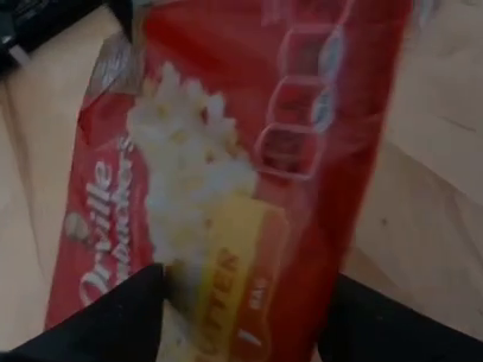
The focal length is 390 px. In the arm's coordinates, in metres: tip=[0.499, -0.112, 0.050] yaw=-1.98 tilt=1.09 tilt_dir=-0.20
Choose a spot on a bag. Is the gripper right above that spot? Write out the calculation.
Bag: at (228, 178)
Where the gripper would land: (242, 284)
Error right in the image ≈ 0.007 m, ignoring height (the point only appears left of the landing spot because of the viewpoint)
Error up in the image ≈ 0.011 m
Image right, in the arm's axes = (cos(yaw), sin(yaw)) = (cos(-1.98), sin(-1.98)) = (-0.398, -0.917)
Image up, in the arm's axes = (-sin(yaw), cos(yaw)) = (0.917, -0.398)
Move = error right * image right + error up * image up = 0.007 * (-0.398, -0.917) + 0.011 * (0.917, -0.398) = (0.007, -0.011) m
New position = tip + move = (0.499, -0.112) + (0.007, -0.011) = (0.506, -0.123) m
Distance to move = sqrt(0.007^2 + (-0.011)^2) = 0.013 m
Lined up (within 0.02 m)? 0.013 < 0.02, so yes
